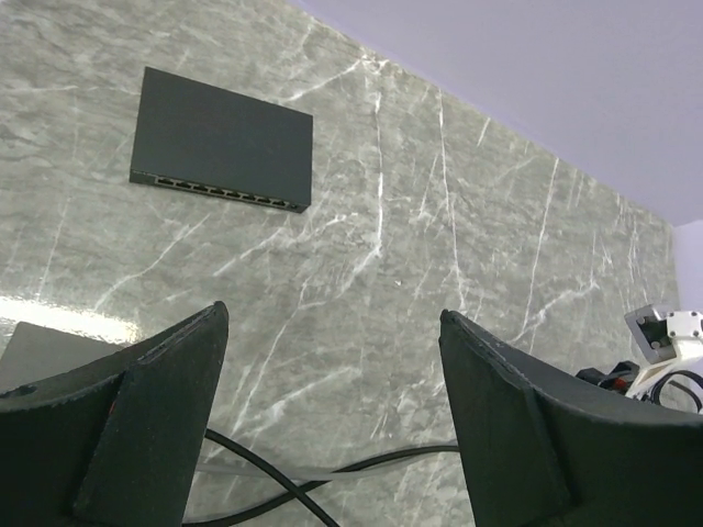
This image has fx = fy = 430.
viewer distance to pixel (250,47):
17.9 inches
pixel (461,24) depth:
19.6 inches
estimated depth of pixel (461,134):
23.0 inches
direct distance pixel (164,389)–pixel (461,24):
21.1 inches
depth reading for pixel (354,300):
17.4 inches
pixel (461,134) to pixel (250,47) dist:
11.6 inches
